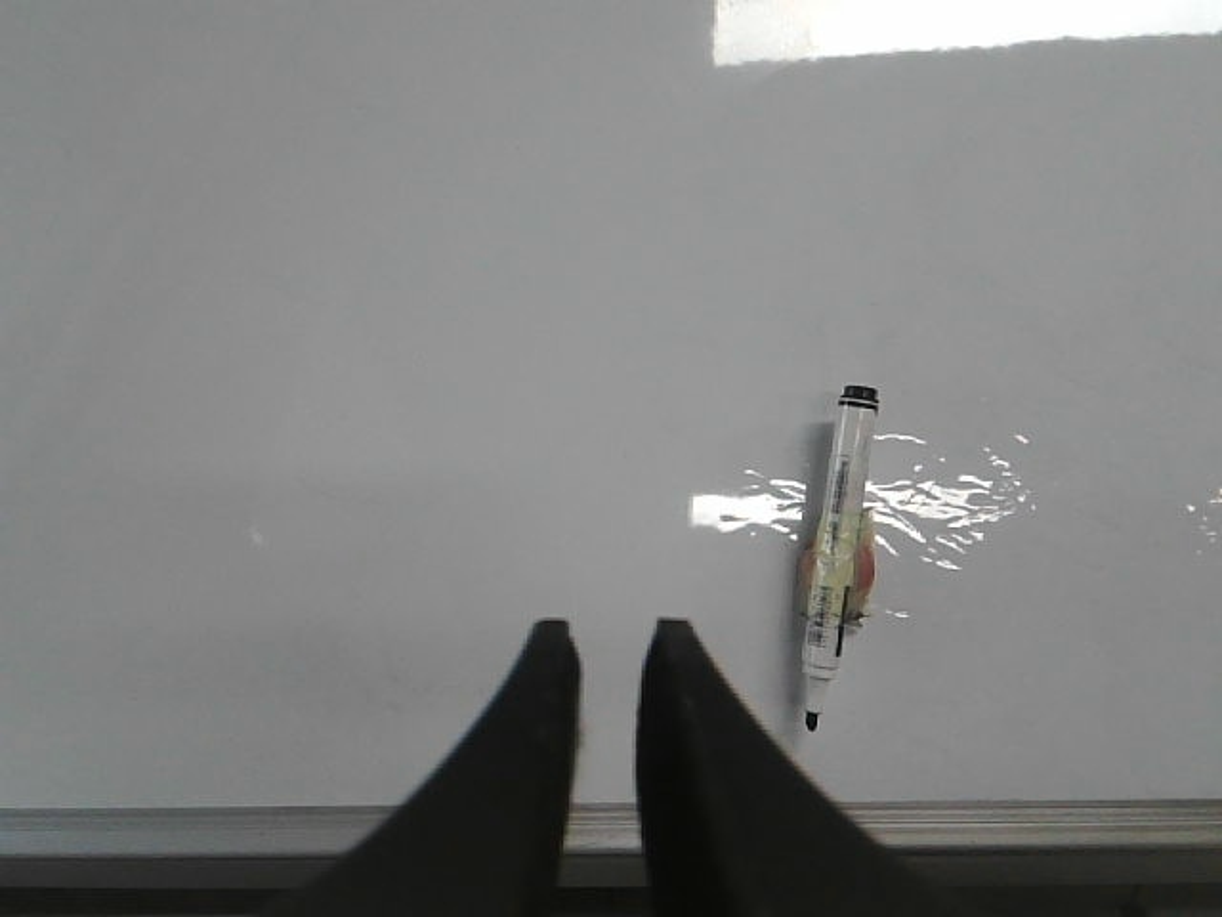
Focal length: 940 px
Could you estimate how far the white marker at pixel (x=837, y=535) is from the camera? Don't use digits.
Three hundred seventy millimetres
